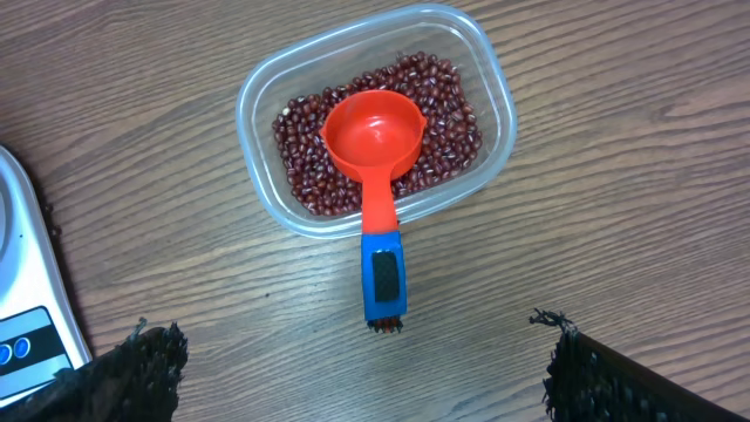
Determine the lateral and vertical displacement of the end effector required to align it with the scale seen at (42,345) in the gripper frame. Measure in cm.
left 24.2, down 13.4
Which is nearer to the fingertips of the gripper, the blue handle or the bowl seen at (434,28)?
blue handle
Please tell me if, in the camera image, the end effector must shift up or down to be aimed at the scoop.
up
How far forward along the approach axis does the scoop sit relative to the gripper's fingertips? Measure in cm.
19.4
